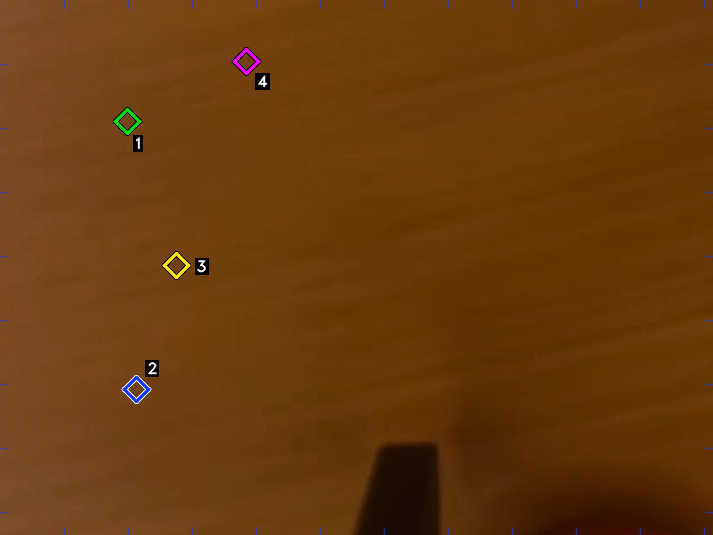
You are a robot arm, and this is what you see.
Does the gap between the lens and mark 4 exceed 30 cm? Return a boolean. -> false
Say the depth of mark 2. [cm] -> 17.6
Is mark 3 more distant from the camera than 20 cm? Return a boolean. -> false
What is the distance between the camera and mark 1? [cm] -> 16.8
